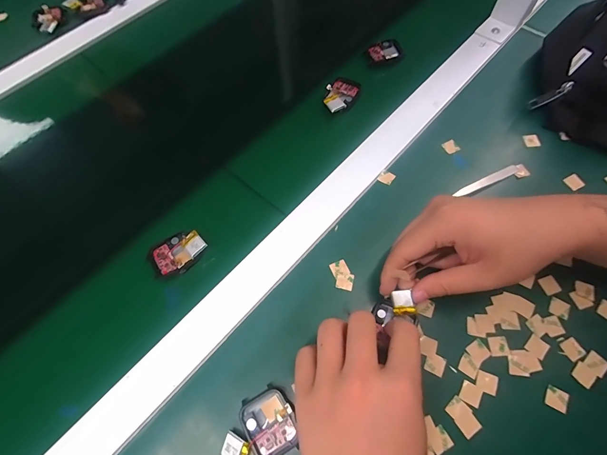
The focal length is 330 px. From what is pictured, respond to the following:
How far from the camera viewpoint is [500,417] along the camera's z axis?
0.844 ft

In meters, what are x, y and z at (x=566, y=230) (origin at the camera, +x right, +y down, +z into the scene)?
(0.185, 0.002, 0.231)

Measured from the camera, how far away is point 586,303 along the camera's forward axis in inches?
11.40

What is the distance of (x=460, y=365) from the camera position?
27.2 centimetres

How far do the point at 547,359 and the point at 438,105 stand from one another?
285 mm

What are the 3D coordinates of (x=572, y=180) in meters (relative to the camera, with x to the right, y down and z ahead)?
(0.280, -0.049, 0.343)

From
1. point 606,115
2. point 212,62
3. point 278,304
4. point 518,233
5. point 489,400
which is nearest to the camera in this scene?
point 518,233

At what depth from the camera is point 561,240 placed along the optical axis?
0.231 m

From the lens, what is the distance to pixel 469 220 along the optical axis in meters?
0.235

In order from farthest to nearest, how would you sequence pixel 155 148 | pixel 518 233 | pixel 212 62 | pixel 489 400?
1. pixel 155 148
2. pixel 212 62
3. pixel 489 400
4. pixel 518 233

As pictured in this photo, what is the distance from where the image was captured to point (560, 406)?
0.847 feet

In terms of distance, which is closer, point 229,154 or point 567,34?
point 567,34

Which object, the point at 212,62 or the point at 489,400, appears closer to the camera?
the point at 489,400

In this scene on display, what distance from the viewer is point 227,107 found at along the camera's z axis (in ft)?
3.327

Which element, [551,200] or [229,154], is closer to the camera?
[551,200]

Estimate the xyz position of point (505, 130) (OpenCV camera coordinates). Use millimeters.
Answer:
(234, -112, 379)

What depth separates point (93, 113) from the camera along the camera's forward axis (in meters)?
0.931

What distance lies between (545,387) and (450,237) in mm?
152

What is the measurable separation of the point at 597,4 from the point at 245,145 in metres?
0.894

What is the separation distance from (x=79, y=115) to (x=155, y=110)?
0.653ft

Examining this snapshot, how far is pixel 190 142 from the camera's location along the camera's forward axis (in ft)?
3.468

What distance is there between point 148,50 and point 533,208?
0.990m

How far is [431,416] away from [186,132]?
1018 millimetres
